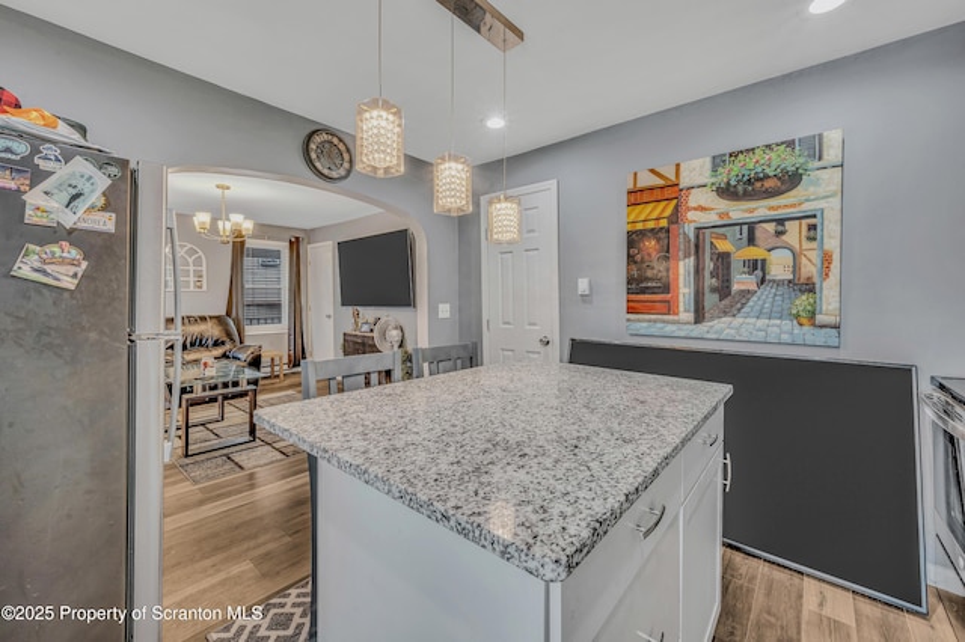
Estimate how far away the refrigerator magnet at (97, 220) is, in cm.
123.1
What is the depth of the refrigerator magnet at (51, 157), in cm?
115.3
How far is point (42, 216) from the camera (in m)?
1.132
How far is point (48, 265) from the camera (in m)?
1.151
